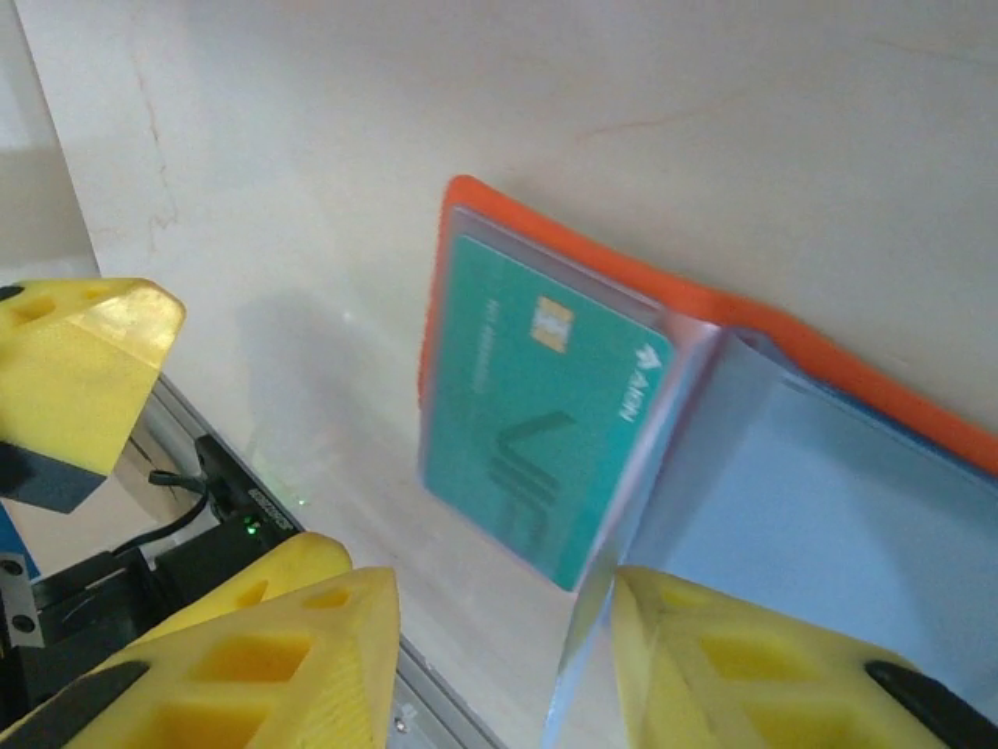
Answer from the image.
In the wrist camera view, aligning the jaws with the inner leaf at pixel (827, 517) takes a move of 2.2 inches right and 0.1 inches up.
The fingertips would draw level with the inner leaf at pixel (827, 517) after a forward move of 0.7 inches.
